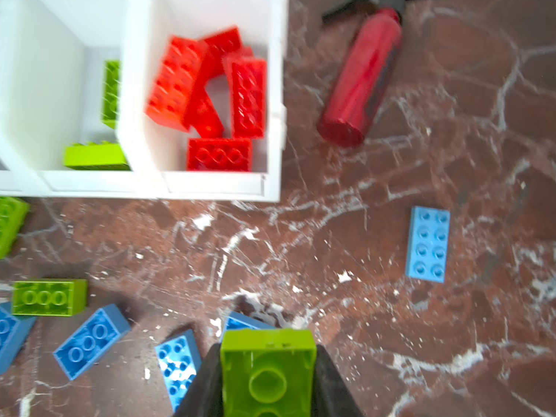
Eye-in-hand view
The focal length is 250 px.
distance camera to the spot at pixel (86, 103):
27.8cm
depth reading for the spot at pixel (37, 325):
25.8cm
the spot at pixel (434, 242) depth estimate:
24.9cm
